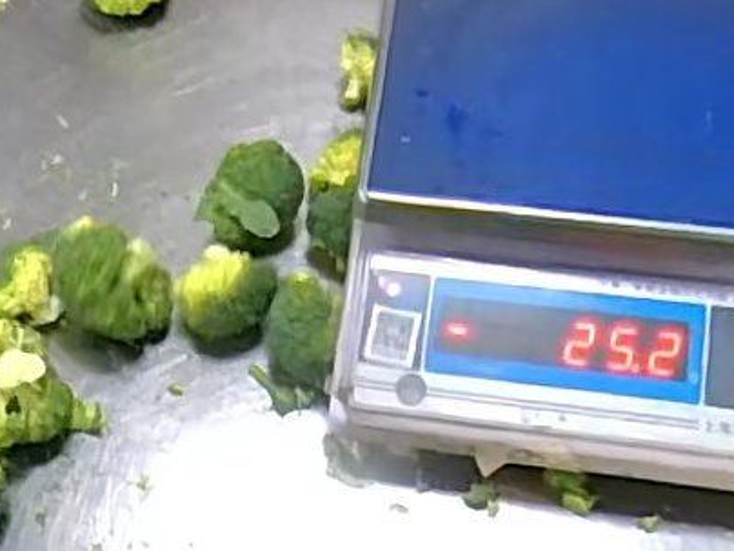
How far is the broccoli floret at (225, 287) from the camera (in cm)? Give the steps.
Opposite edges: (173, 287), (276, 287)
Real size ≈ 5.8 cm
Size in pixels = 276 - 173 = 103 px
Focal length ≈ 1040 px
Distance from the camera = focal length * real size / size in pixels = 1040 * 5.8 / 103 = 58.6 cm
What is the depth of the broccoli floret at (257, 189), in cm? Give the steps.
Opposite edges: (253, 140), (253, 254)
Real size ≈ 6.8 cm
Size in pixels = 254 - 140 = 114 px
Distance from the camera = focal length * real size / size in pixels = 1040 * 6.8 / 114 = 62.0 cm
